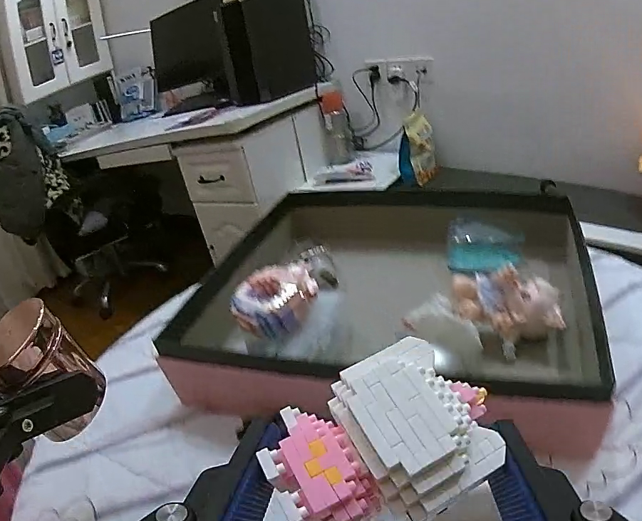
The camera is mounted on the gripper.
The distance from the camera to the spot at [35, 150] is 1.56 metres.
Measured from the camera, the spot at [71, 227] is 1.72 metres away.
Relative to the camera, the spot at [80, 19] is deeper than the spot at [551, 30] by 0.89 metres.
The distance between the lens and the spot at [328, 199] is 0.44 metres.
